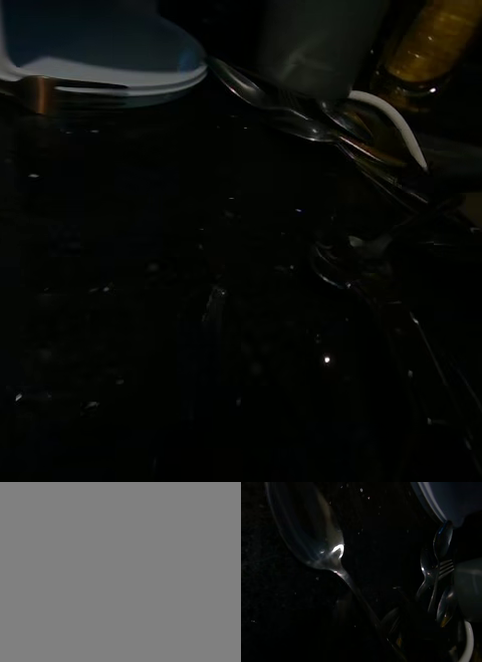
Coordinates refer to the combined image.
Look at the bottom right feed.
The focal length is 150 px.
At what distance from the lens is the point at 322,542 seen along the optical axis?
95 millimetres

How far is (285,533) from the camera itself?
0.280ft

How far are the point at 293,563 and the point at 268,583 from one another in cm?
1.9

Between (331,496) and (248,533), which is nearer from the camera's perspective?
(248,533)

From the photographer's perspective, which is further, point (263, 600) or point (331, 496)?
point (331, 496)

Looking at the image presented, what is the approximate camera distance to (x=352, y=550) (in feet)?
0.443

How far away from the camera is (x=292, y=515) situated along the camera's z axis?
8.4cm

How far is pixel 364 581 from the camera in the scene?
0.404 ft

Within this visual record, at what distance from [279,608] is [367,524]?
0.103 metres

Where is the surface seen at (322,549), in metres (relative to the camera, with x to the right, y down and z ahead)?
(-0.024, -0.013, 0.095)

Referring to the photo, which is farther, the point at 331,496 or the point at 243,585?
the point at 331,496

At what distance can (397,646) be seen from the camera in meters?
0.089

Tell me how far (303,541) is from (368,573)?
61 millimetres

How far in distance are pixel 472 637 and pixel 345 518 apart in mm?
177

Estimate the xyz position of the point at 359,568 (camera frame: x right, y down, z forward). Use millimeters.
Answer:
(-2, -1, 136)

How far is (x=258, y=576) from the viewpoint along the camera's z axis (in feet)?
0.293

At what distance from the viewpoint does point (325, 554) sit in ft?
0.314
